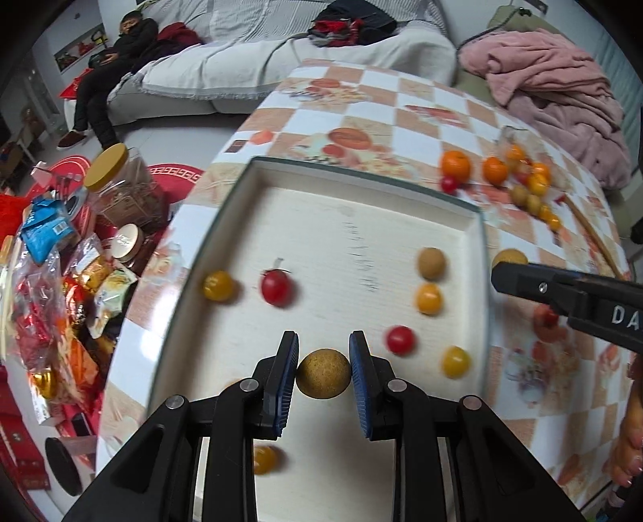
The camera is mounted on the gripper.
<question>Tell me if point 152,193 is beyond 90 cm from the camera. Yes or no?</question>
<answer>no</answer>
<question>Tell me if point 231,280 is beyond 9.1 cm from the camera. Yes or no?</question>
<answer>yes</answer>
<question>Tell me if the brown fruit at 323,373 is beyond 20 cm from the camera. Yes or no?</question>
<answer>no</answer>
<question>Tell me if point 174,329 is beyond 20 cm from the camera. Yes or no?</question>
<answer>no</answer>
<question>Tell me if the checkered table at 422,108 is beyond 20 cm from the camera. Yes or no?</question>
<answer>yes</answer>
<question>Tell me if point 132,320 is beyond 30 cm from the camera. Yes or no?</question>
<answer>no</answer>
